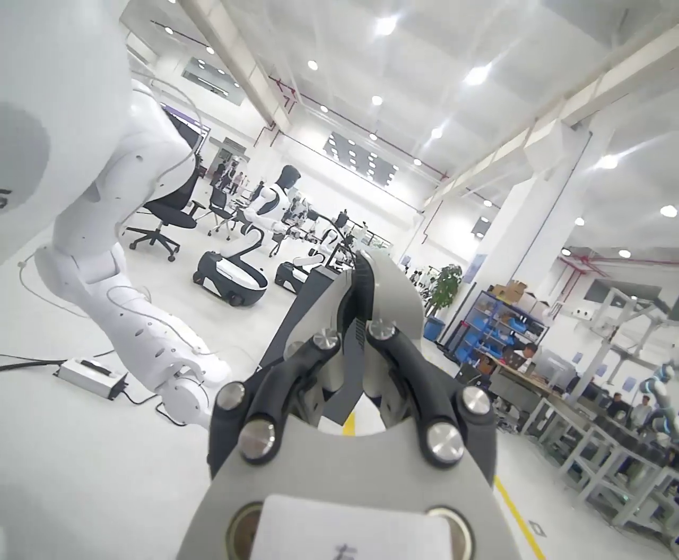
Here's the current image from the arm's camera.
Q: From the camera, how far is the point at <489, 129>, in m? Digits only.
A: 5.21
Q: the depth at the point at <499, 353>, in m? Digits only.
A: 4.92
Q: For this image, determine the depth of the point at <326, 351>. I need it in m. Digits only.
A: 0.08
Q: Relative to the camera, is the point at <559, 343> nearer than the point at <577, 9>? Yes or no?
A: no
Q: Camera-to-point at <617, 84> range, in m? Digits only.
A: 2.83
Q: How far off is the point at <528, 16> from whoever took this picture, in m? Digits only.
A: 2.95
